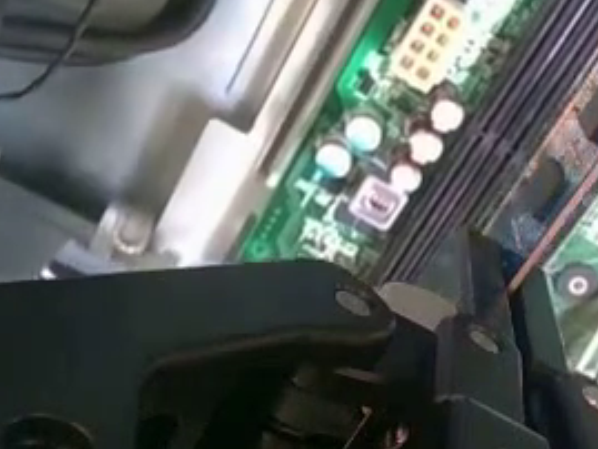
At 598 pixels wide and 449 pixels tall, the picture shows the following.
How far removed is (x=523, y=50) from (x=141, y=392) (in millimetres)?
141

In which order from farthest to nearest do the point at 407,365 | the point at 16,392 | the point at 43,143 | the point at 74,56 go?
the point at 43,143 > the point at 74,56 > the point at 407,365 > the point at 16,392

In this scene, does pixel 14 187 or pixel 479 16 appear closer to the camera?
pixel 479 16

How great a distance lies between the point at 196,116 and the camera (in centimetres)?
23.5

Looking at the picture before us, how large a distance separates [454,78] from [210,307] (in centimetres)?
12.0

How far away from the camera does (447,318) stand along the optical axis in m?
0.124

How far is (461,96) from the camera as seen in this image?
201mm

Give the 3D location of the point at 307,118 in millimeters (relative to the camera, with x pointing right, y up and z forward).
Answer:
(3, 25, 217)

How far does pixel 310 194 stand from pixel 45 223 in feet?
0.216

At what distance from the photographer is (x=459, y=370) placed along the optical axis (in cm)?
10.8

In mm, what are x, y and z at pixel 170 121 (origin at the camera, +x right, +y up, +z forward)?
(-32, 26, 236)

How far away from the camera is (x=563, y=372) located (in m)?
0.124

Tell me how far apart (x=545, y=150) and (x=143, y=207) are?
0.122m

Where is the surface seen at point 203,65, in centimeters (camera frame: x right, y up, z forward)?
(-2.2, 3.9, 22.9)

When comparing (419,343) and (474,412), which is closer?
(474,412)

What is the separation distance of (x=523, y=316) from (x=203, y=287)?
0.058m

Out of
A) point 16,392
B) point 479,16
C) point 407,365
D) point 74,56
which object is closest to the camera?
point 16,392

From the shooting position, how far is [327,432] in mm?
108

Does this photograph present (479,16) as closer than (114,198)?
Yes

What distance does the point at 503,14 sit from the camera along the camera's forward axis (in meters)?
0.195

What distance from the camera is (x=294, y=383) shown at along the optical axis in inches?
4.06

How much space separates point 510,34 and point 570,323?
0.080 meters

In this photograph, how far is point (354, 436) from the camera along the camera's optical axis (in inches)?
4.26
